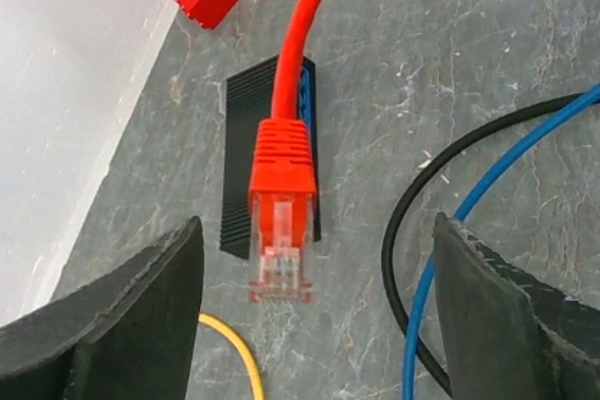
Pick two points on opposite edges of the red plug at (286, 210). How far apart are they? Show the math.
Physical size ≈ 1.3 cm
Endpoints: (249, 209), (312, 211)
Size in pixels = √((312 − 249)² + (211 − 209)²) = 63 px
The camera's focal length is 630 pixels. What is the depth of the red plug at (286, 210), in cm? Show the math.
Distance from the camera = focal length × physical size / size in pixels = 630 × 1.3 / 63 = 13.0 cm
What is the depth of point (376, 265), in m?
0.379
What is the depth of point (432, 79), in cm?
40.4
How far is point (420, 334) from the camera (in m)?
0.345
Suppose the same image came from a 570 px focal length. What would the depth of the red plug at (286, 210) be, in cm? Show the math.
Distance from the camera = focal length × physical size / size in pixels = 570 × 1.3 / 63 = 11.8 cm
